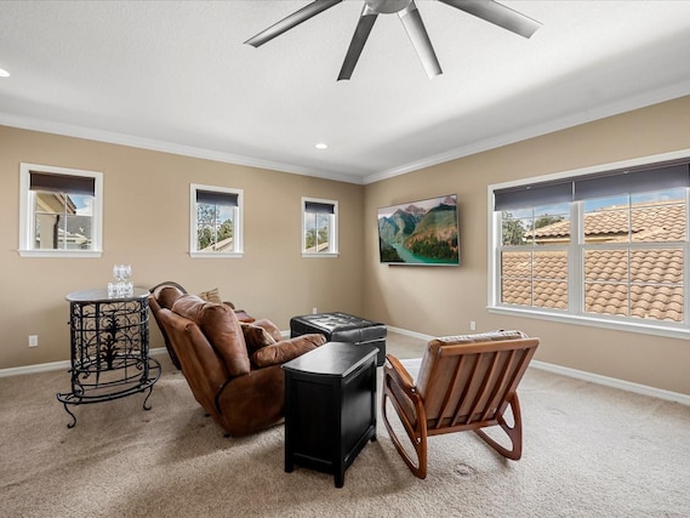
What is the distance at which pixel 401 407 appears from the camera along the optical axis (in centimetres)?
219

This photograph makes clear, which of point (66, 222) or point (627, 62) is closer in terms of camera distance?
point (627, 62)

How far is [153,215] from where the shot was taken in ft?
14.9

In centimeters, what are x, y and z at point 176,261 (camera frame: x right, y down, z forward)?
(-223, 3, 470)

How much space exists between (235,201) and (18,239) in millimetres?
2377

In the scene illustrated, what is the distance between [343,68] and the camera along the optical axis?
2192 mm

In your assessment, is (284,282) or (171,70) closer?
(171,70)

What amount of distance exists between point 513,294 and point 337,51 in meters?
3.41

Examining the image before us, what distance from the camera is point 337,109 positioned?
3.54 metres

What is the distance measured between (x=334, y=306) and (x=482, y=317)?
2.59 meters

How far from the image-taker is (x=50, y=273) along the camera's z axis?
13.2 ft

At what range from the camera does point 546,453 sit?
2199 millimetres

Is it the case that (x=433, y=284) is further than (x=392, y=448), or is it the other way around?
(x=433, y=284)

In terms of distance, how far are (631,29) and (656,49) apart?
1.31 feet

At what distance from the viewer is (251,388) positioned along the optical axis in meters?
2.35

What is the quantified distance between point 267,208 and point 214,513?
13.9 ft

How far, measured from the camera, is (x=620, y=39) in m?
2.31

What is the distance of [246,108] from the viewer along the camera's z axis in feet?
11.6

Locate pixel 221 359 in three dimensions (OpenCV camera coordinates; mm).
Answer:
(-814, 667, 2330)

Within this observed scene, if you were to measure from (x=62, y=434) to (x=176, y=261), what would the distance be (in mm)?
2472

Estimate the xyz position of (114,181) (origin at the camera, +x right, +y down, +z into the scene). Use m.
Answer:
(-2.78, -0.94, 4.31)

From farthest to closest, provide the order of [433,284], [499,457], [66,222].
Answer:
[433,284], [66,222], [499,457]

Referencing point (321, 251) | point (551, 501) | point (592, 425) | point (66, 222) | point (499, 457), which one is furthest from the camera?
point (321, 251)
